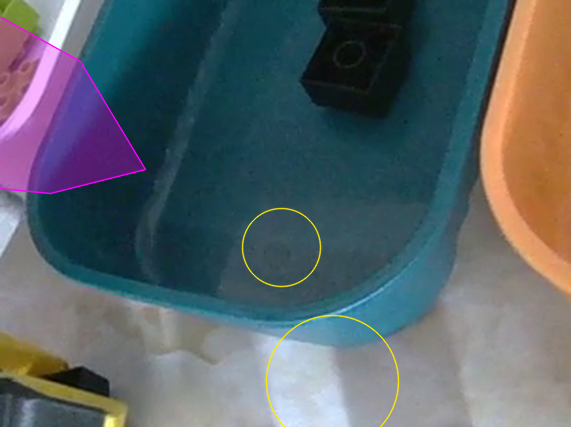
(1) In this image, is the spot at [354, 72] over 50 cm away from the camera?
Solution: no
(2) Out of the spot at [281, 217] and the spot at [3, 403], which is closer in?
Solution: the spot at [3, 403]
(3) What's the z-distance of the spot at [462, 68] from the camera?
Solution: roughly 30.5 cm
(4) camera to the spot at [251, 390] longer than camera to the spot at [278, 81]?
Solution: no
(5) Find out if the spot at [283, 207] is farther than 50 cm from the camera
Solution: no
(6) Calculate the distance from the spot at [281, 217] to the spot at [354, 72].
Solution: roughly 6.5 cm
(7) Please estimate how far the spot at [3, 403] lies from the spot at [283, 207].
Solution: roughly 13.9 cm
